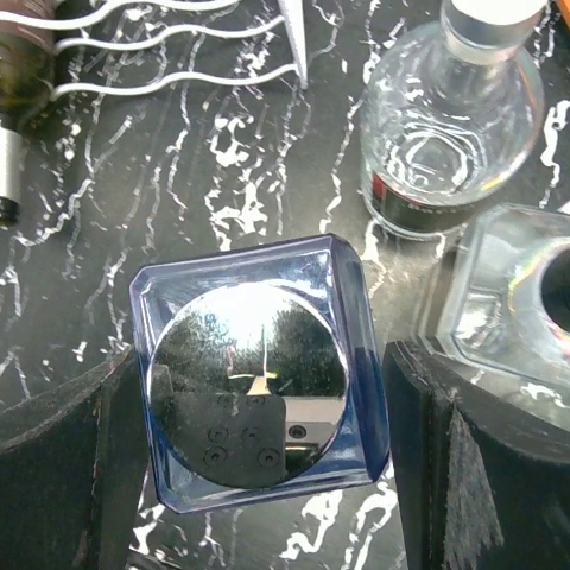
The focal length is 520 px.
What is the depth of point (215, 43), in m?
0.421
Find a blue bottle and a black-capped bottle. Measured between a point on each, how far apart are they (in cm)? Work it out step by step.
Blue bottle: pixel (259, 361), depth ≈ 11.8 cm
Black-capped bottle: pixel (559, 285), depth ≈ 15.1 cm
Gap across the image ≈ 8.7 cm
Depth gap = 15.1 − 11.8 = 3.3 cm
Distance = √(gap across the image² + depth gap²) = √(8.7² + 3.3²) = 9.3 cm
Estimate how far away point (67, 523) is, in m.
0.082
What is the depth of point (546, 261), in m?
0.169
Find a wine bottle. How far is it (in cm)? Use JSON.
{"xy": [0, 59], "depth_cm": 36.9}
